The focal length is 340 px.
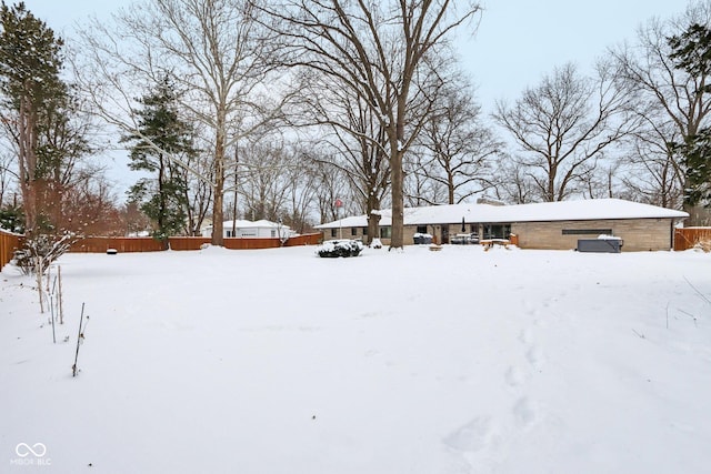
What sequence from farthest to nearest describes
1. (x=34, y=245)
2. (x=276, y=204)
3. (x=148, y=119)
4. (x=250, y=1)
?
(x=276, y=204) > (x=148, y=119) > (x=250, y=1) > (x=34, y=245)

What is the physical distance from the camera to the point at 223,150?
1934cm

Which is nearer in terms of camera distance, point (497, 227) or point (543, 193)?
point (497, 227)

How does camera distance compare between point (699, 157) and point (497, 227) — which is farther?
point (497, 227)

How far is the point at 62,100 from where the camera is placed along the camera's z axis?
18078mm

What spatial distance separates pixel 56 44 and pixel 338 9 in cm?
1574

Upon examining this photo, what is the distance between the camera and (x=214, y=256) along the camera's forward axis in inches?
610

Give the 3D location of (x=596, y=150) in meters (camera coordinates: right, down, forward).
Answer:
(20.33, -7.33, 28.48)

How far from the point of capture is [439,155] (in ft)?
104

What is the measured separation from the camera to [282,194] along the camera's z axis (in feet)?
143

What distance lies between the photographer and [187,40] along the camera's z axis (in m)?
17.3

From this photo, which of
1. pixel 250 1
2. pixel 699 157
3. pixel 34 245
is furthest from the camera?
pixel 250 1

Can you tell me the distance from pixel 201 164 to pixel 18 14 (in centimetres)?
1116

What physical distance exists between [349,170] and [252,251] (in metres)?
9.38

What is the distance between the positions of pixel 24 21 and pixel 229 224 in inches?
1245

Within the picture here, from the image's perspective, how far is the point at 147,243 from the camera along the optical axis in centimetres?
2670

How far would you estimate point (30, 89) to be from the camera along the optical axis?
55.9 feet

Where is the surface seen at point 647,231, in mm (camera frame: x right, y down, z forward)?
(18189, -346, 21016)

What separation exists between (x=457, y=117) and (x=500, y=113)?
30.8 feet

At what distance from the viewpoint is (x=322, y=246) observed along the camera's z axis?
1394 cm

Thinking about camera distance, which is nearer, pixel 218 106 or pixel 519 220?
pixel 218 106

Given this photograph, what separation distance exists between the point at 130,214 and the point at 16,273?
76.8 feet

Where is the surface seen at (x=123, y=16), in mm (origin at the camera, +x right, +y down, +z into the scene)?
(-11139, -10631, 16203)
